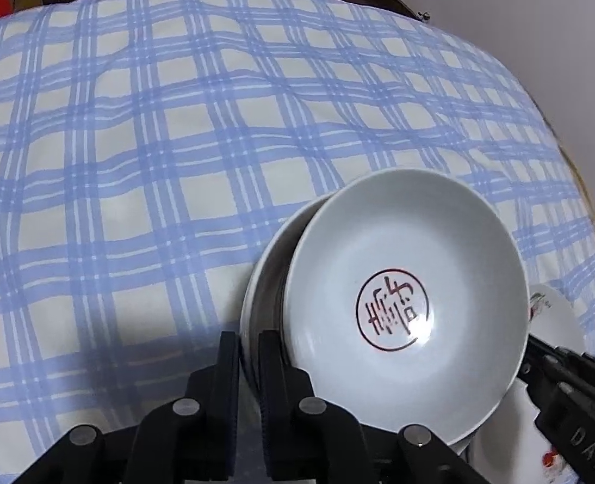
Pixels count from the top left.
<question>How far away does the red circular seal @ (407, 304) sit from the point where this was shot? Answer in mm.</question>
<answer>152</answer>
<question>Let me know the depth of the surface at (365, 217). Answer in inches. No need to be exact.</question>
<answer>5</answer>
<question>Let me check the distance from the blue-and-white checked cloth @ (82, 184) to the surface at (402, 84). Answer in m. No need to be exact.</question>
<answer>0.29</answer>
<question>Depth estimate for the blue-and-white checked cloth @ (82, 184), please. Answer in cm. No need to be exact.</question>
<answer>16</answer>
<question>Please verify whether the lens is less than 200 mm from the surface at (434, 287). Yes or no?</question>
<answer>yes</answer>
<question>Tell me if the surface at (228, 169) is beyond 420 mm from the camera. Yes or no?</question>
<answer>no</answer>
